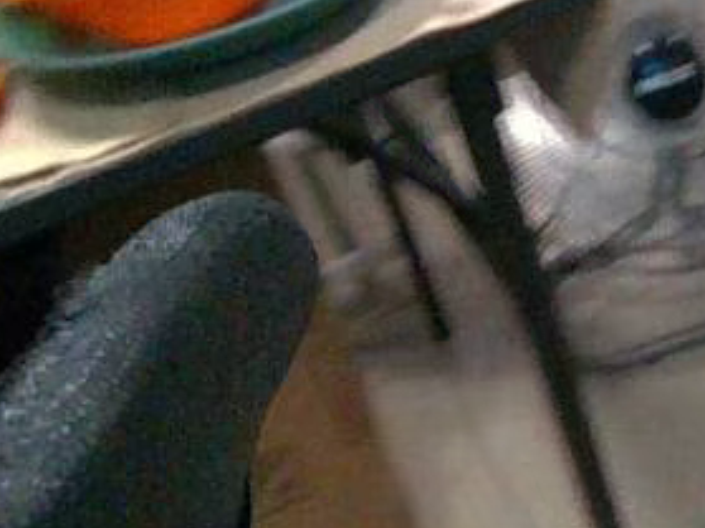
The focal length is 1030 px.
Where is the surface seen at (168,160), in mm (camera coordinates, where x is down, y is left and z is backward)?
(-44, 76, -455)

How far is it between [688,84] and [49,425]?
1091 millimetres

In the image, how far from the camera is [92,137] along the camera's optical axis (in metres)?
0.47

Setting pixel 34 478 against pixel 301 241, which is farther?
pixel 301 241

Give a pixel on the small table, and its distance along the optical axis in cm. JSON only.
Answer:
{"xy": [456, 3], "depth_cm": 47.0}

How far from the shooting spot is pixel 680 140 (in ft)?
3.60

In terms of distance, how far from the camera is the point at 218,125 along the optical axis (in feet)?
1.48

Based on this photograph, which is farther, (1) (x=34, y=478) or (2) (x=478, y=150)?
(2) (x=478, y=150)

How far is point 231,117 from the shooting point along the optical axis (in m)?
0.45

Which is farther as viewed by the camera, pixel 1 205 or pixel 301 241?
pixel 1 205

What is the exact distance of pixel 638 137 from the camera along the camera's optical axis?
1.10 meters

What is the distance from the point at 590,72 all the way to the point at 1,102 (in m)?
0.29

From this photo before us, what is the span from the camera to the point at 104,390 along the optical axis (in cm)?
7.0

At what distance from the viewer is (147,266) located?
0.272 feet

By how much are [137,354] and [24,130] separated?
44.1cm

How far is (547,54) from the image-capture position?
0.49 metres

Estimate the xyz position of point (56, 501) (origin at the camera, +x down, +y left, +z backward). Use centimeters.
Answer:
(1.3, 1.6, -6.4)
